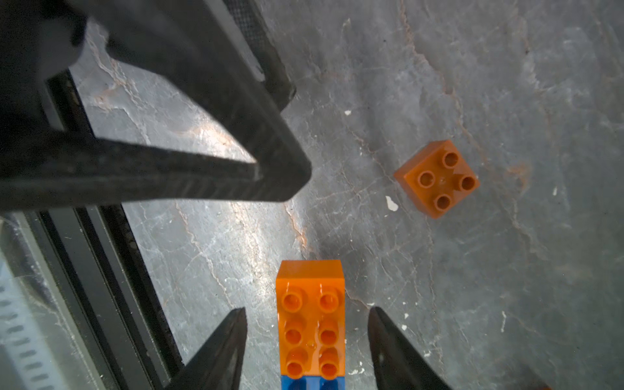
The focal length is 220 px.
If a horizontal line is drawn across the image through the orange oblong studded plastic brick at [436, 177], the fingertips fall below it.
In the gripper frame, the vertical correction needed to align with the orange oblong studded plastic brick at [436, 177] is 3.9 centimeters up.
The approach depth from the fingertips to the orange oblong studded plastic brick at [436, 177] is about 5.5 centimeters.
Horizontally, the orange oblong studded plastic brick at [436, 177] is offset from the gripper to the right.
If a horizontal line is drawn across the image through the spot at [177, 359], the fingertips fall above it.
